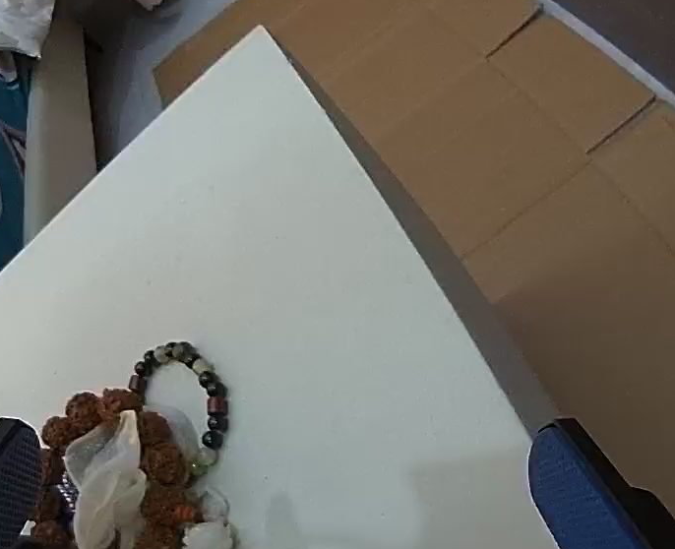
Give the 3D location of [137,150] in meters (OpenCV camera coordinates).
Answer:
(-0.131, -0.082, 0.378)

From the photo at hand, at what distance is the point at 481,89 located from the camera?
838 millimetres

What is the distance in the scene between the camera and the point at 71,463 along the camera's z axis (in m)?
0.233

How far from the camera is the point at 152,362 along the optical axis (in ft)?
0.928

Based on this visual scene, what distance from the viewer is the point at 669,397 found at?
536 mm

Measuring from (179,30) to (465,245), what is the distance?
3.434ft

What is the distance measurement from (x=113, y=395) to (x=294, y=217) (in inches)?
4.47

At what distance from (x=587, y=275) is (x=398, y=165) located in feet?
1.081

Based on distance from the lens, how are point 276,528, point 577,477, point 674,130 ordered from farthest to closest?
point 674,130 → point 276,528 → point 577,477

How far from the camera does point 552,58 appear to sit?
79.4 cm

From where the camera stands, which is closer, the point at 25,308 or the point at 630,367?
the point at 25,308

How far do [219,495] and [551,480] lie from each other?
0.163 m

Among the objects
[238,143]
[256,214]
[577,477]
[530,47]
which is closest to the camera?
[577,477]

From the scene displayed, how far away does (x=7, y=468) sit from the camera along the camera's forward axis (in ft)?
0.296

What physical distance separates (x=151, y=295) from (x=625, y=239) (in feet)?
1.764

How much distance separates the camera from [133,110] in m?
1.347

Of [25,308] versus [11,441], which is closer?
[11,441]

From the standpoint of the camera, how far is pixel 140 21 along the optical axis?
156.9 cm

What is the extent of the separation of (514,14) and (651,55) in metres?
0.276

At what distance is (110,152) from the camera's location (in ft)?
4.296

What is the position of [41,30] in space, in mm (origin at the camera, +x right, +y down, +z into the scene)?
(-602, -504, 1071)

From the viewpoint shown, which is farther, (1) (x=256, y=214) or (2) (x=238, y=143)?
(2) (x=238, y=143)

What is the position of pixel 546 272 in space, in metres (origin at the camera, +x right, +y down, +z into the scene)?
(0.241, -0.002, 0.669)
